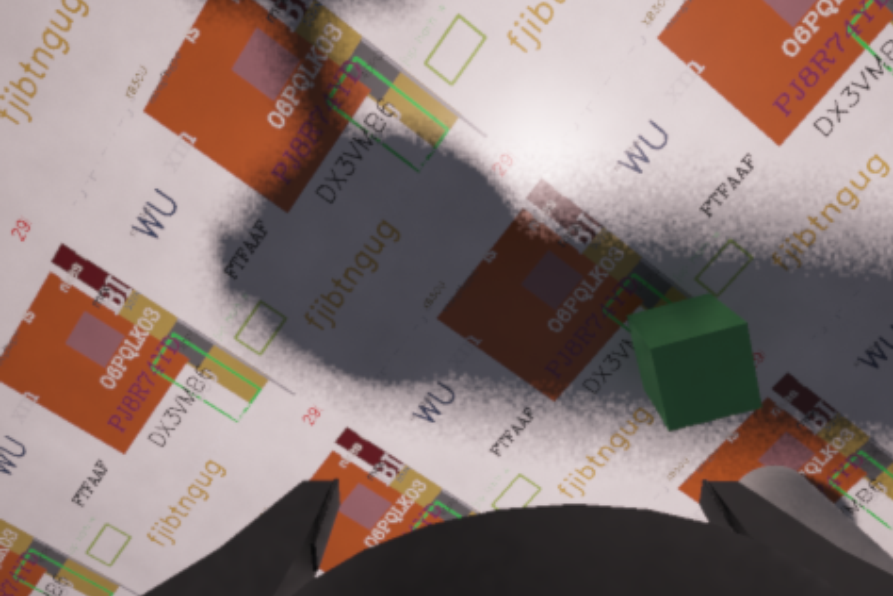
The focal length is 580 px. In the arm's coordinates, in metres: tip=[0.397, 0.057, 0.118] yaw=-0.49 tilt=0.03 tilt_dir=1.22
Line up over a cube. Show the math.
Cube: pixel (696, 361)
Going straight down, the gripper lands at: (496, 272)
Error right in the picture ≈ 0.088 m
Error up in the picture ≈ -0.028 m
Picture right, in the arm's axes = (cos(yaw), sin(yaw)) = (cos(-0.49), sin(-0.49)) = (0.882, -0.471)
Picture up, in the arm's axes = (-sin(yaw), cos(yaw)) = (0.471, 0.882)
Move = error right * picture right + error up * picture up = 0.088 * (0.882, -0.471) + (-0.028) * (0.471, 0.882) = (0.064, -0.066) m
Goal = tip + move = (0.397, 0.057) + (0.064, -0.066) = (0.461, -0.009) m
Length of the move = sqrt(0.064^2 + (-0.066)^2) = 0.092 m
Lined up to begin with (within 0.02 m)? 0.092 >= 0.02, so no
